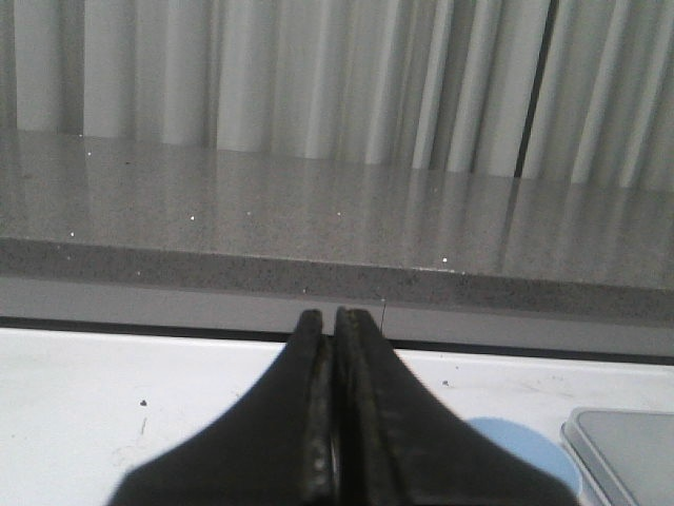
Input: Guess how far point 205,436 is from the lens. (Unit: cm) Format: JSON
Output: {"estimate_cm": 6.7}
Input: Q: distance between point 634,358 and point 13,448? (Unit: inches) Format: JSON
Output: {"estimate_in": 24.3}
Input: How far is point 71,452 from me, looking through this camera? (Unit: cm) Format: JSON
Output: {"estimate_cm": 37.1}
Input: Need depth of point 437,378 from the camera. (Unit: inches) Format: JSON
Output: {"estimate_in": 20.4}
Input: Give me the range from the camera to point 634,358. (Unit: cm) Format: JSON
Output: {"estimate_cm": 60.1}
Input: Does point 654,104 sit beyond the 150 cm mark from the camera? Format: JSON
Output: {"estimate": false}
